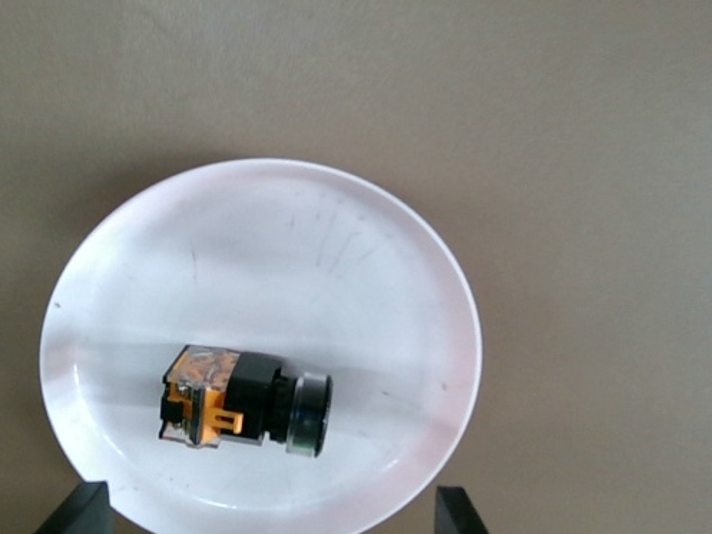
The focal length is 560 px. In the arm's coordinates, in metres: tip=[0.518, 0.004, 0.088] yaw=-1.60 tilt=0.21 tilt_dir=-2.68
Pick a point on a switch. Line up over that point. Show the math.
Switch: pixel (242, 403)
Going straight down, the gripper lands at: (270, 404)
Offset right in the picture: about -0.011 m
Offset up in the picture: about 0.002 m
Picture right, in the arm's axes = (cos(yaw), sin(yaw)) = (cos(-1.60), sin(-1.60)) = (-0.029, -1.000)
Picture up, in the arm's axes = (-sin(yaw), cos(yaw)) = (1.000, -0.029)
Move = offset right * picture right + offset up * picture up = -0.011 * (-0.029, -1.000) + 0.002 * (1.000, -0.029) = (0.002, 0.011) m
New position = tip + move = (0.518, 0.004) + (0.002, 0.011) = (0.520, 0.015) m
Length of the move = sqrt(0.002^2 + 0.011^2) = 0.011 m
Already lined up (within 0.02 m)? 0.011 < 0.02, so yes
